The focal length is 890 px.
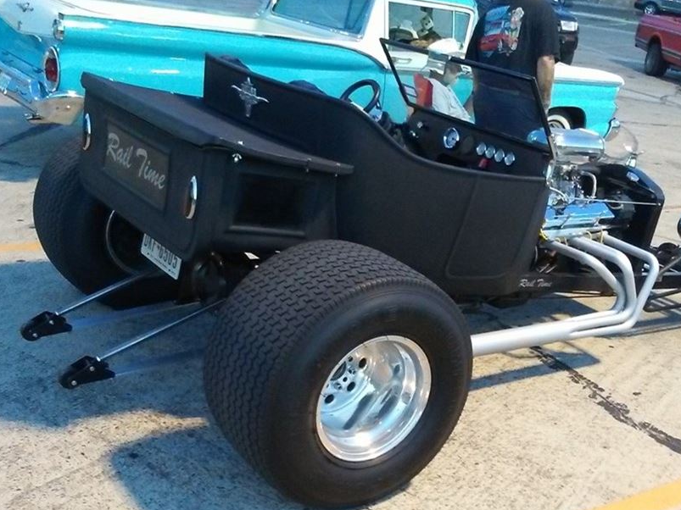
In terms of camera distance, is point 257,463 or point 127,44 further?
point 127,44

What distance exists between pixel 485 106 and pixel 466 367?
1417 mm

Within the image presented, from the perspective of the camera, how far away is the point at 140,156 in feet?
11.0

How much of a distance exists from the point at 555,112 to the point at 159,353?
5758 millimetres

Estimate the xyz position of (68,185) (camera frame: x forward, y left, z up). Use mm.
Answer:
(4027, 1204, 306)

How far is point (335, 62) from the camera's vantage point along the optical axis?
7043 millimetres

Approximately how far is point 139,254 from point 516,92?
191 centimetres

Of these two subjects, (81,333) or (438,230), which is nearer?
(438,230)

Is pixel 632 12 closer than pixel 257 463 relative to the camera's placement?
No

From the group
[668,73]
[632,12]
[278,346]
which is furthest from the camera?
[632,12]

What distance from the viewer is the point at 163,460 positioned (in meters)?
3.32

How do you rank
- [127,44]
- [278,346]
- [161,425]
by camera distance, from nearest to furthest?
[278,346] → [161,425] → [127,44]

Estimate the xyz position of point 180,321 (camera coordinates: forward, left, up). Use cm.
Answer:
(350, 62, -26)

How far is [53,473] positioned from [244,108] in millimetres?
1616

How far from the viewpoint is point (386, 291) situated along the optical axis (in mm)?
2909

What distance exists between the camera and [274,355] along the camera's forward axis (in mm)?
2764

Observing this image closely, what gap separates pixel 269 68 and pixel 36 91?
1.65 metres

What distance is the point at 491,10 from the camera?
17.7 feet

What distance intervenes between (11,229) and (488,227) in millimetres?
3215

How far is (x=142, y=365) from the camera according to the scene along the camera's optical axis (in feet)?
11.6

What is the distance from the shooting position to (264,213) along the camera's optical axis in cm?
323

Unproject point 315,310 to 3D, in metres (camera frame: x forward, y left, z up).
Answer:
(2.80, 0.08, -0.17)

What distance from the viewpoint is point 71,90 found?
20.4 feet
